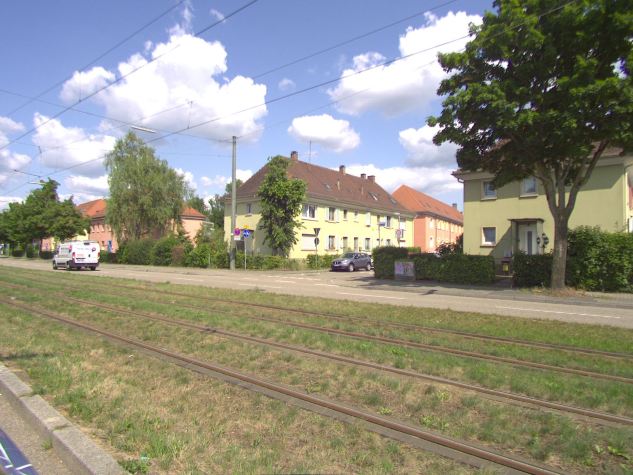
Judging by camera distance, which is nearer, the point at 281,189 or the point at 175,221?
the point at 281,189

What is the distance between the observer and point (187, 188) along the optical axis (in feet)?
161

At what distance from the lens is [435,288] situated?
16.8 m

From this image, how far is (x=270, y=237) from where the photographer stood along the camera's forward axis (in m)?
31.4

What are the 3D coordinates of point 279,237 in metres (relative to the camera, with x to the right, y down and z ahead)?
(-2.96, -0.01, 31.47)

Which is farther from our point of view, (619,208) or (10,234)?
(10,234)

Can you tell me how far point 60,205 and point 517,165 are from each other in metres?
62.2

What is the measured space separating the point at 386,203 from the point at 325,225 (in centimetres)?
1234

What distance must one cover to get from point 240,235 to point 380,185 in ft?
92.0

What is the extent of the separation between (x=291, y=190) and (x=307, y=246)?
687cm

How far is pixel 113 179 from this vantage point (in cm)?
4634

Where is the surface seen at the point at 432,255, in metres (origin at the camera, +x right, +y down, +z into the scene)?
(6.16, 0.93, 21.18)

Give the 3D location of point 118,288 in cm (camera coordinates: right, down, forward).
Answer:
(-722, 180, 1422)

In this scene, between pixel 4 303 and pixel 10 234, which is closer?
pixel 4 303

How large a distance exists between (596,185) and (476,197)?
20.0ft

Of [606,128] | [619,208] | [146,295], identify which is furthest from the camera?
[619,208]

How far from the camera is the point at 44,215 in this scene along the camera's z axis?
5628cm

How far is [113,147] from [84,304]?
44576 millimetres

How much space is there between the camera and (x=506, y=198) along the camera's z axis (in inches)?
945

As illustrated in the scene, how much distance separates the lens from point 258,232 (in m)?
36.5

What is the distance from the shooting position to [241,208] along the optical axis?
38067 mm

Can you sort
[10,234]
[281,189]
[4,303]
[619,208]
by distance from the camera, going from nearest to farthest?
1. [4,303]
2. [619,208]
3. [281,189]
4. [10,234]

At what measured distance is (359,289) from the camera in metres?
15.9
